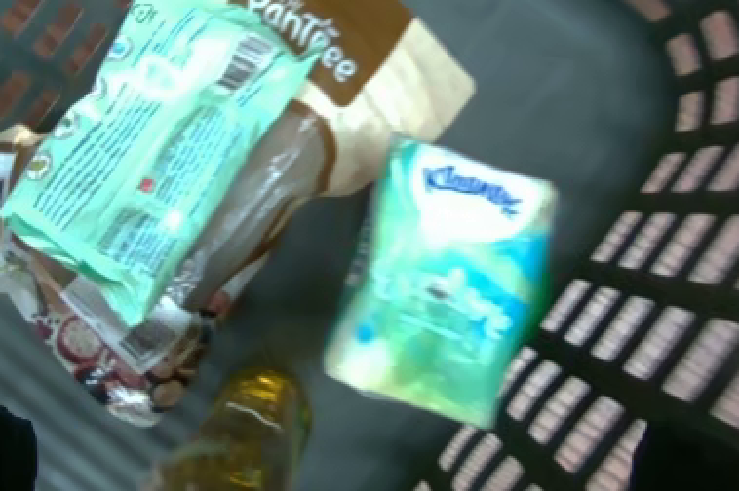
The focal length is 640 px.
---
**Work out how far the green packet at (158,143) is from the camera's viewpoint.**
Somewhere near 24cm.

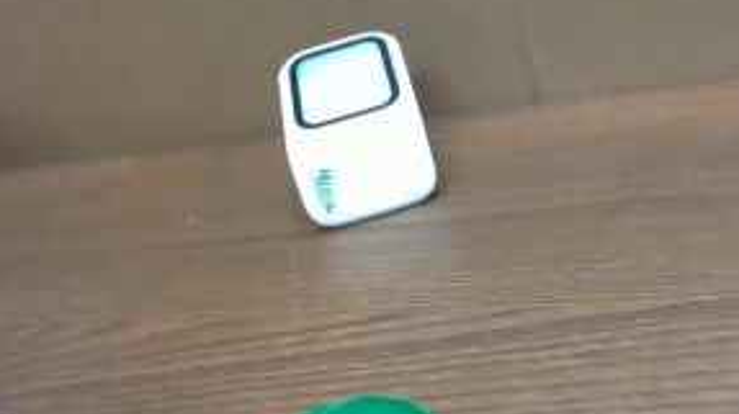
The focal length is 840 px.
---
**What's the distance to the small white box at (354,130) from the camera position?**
Looks like 53cm.

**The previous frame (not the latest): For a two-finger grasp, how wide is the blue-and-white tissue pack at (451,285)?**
5cm, roughly.

